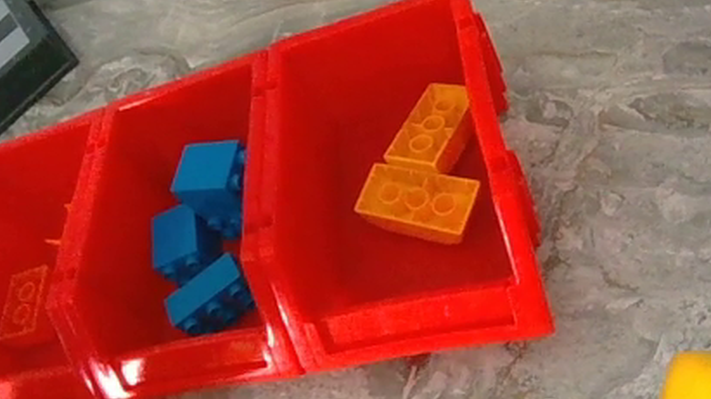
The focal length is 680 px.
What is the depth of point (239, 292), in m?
0.377
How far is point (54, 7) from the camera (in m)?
0.772
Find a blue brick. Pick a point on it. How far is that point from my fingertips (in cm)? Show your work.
Where the fingertips would meet: at (330, 392), depth ≈ 9.3 cm
Blue brick: at (184, 244), depth ≈ 40.3 cm
Ahead = object depth − fingertip depth = 40.3 − 9.3 = 31.0 cm
Right of the fingertips ≈ -8.4 cm
Down from the fingertips ≈ 2.9 cm
Distance = √(ahead² + right² + down²) = √(31.0² + (-8.4)² + 2.9²) = 32.2 cm
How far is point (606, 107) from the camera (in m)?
0.370
